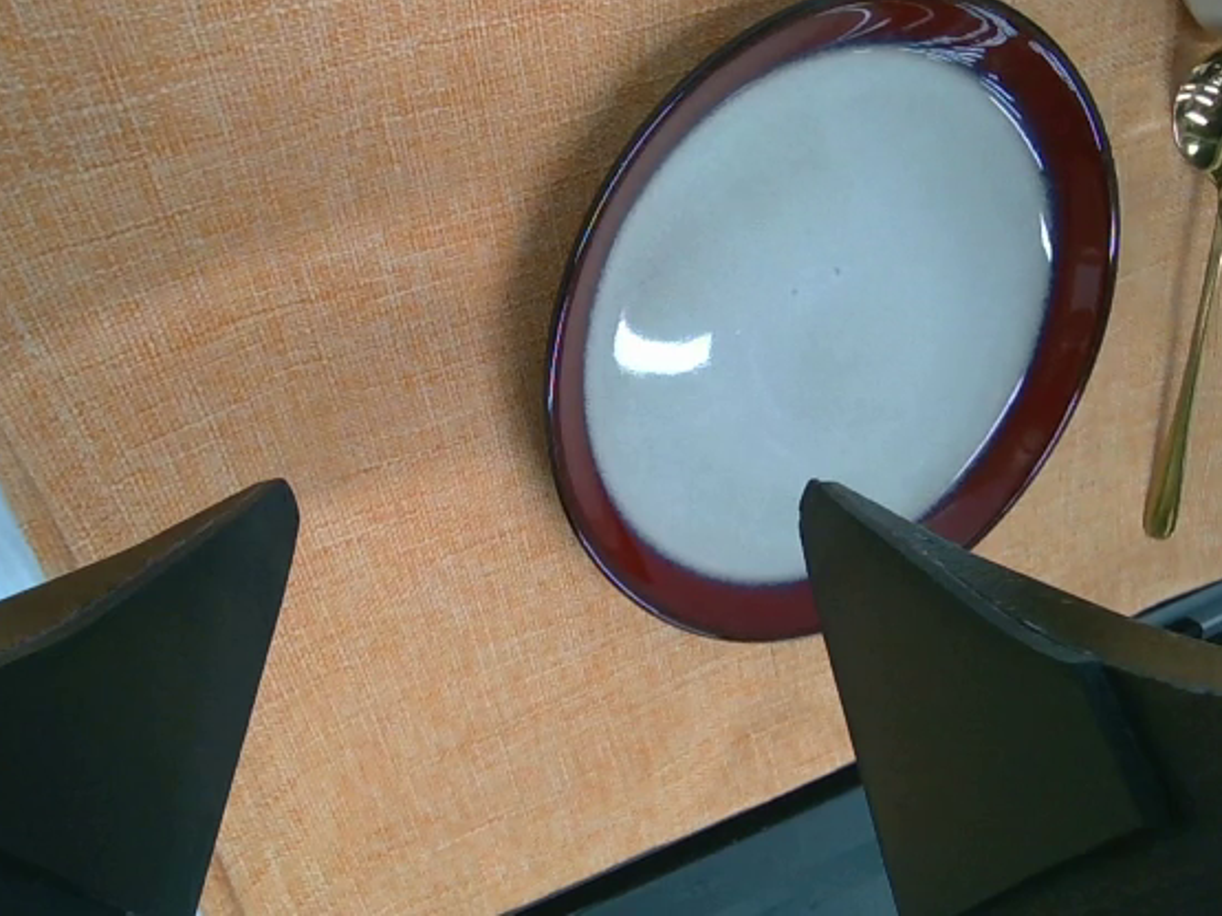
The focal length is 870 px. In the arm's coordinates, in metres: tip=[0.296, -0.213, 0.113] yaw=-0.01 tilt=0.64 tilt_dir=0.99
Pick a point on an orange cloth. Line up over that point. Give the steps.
Orange cloth: at (236, 146)
Where the gripper would land: (421, 354)
Error right in the picture: about -0.041 m
Error up in the picture: about 0.055 m
Picture right, in the arm's axes = (cos(yaw), sin(yaw)) = (cos(-0.01), sin(-0.01)) = (1.000, -0.010)
Picture up, in the arm's axes = (-sin(yaw), cos(yaw)) = (0.010, 1.000)
Move = error right * picture right + error up * picture up = -0.041 * (1.000, -0.010) + 0.055 * (0.010, 1.000) = (-0.040, 0.055) m
Goal = tip + move = (0.296, -0.213) + (-0.040, 0.055) = (0.256, -0.158) m
Length of the move = sqrt((-0.040)^2 + 0.055^2) = 0.068 m
Lined up to begin with (within 0.02 m)? 0.068 >= 0.02, so no
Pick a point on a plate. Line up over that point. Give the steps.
Plate: at (839, 276)
Where the gripper would land: (421, 354)
Error right in the picture: about 0.126 m
Error up in the picture: about 0.012 m
Picture right, in the arm's axes = (cos(yaw), sin(yaw)) = (cos(-0.01), sin(-0.01)) = (1.000, -0.010)
Picture up, in the arm's axes = (-sin(yaw), cos(yaw)) = (0.010, 1.000)
Move = error right * picture right + error up * picture up = 0.126 * (1.000, -0.010) + 0.012 * (0.010, 1.000) = (0.126, 0.011) m
Goal = tip + move = (0.296, -0.213) + (0.126, 0.011) = (0.422, -0.202) m
Length of the move = sqrt(0.126^2 + 0.011^2) = 0.126 m
Lined up to begin with (within 0.02 m)? 0.126 >= 0.02, so no
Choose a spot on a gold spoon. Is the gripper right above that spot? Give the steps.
Gold spoon: at (1216, 95)
Where the gripper would land: (421, 354)
Error right in the picture: about 0.271 m
Error up in the picture: about 0.063 m
Picture right, in the arm's axes = (cos(yaw), sin(yaw)) = (cos(-0.01), sin(-0.01)) = (1.000, -0.010)
Picture up, in the arm's axes = (-sin(yaw), cos(yaw)) = (0.010, 1.000)
Move = error right * picture right + error up * picture up = 0.271 * (1.000, -0.010) + 0.063 * (0.010, 1.000) = (0.272, 0.060) m
Goal = tip + move = (0.296, -0.213) + (0.272, 0.060) = (0.568, -0.153) m
Length of the move = sqrt(0.272^2 + 0.060^2) = 0.279 m
Lined up (within 0.02 m)? 0.279 >= 0.02, so no
